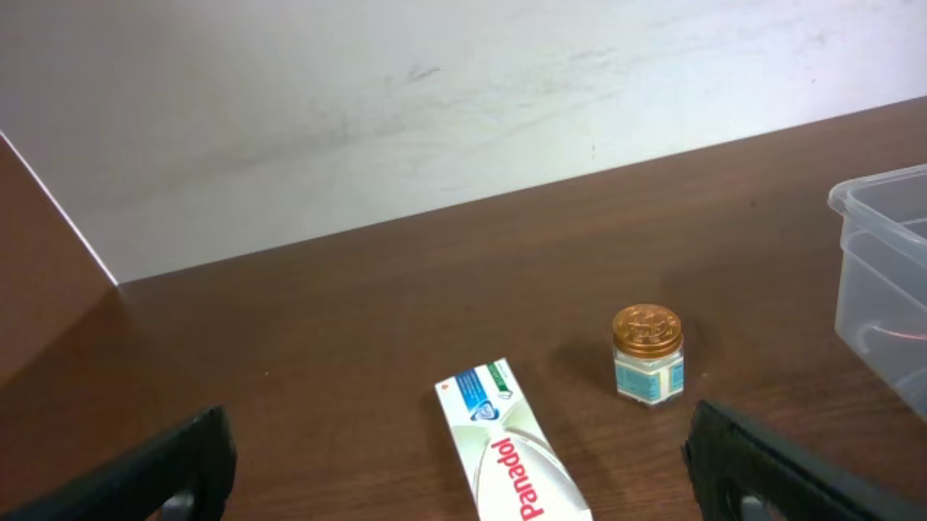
The left/right displacement of the small gold-lidded jar relative to the tool tip is 10.7 centimetres right.
Laterally, the white Panadol box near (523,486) lies away from the gripper tips by 3.0 centimetres right.
Only counting the approach direction, the small gold-lidded jar is forward of the fingertip plane by 16.2 centimetres.
The approach depth from the fingertips to the white Panadol box is about 9.0 centimetres.
